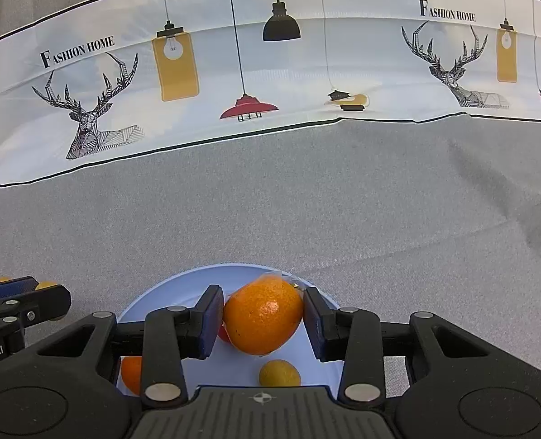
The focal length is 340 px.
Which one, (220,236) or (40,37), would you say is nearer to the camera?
(220,236)

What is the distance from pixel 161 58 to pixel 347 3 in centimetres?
30.6

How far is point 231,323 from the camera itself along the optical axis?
134 mm

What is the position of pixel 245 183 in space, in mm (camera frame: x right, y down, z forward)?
(-28, -40, 371)

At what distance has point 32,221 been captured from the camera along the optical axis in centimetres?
35.0

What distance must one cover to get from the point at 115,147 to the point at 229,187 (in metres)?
0.20

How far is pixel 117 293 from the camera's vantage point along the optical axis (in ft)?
0.95

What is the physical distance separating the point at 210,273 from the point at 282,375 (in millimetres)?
105

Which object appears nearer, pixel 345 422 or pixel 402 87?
pixel 345 422

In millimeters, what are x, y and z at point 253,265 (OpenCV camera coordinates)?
(-14, 38, 274)

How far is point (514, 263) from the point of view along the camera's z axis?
0.28 m

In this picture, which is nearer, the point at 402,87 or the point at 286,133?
the point at 286,133

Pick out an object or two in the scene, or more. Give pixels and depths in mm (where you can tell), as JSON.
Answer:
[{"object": "small yellow fruit", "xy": [279, 374], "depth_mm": 212}, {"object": "orange fruit", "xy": [132, 373]}, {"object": "plate", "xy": [172, 287], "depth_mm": 266}]

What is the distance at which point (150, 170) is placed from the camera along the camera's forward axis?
396 mm

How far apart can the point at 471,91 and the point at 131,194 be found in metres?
0.58

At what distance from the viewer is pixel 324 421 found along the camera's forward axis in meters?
0.05

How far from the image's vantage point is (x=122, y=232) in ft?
1.10

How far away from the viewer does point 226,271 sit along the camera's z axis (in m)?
0.28
